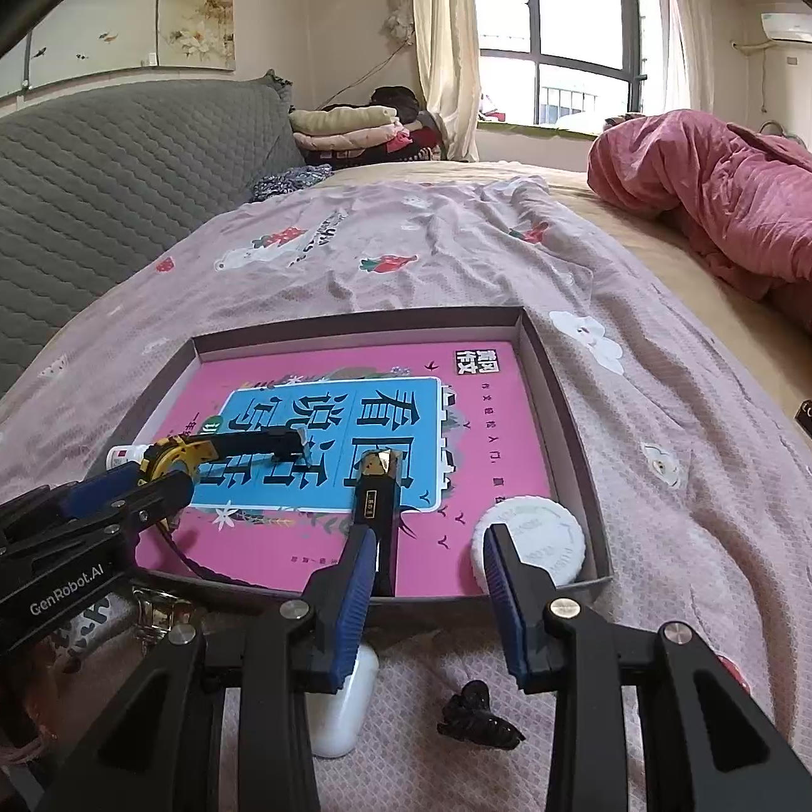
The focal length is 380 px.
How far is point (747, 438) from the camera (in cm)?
21.6
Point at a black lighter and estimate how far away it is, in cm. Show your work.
Location: (378, 486)
Endpoints: (354, 522), (397, 523)
Span in pixels = sqrt((397 - 354)^2 + (523 - 522)^2) = 43 px
True span: about 2.0 cm
Depth = focal length * true span / span in pixels = 380 * 2.0 / 43 = 17.7 cm
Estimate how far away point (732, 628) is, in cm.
13.4
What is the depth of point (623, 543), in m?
0.163
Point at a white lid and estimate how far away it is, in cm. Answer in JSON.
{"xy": [548, 536], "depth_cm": 15.5}
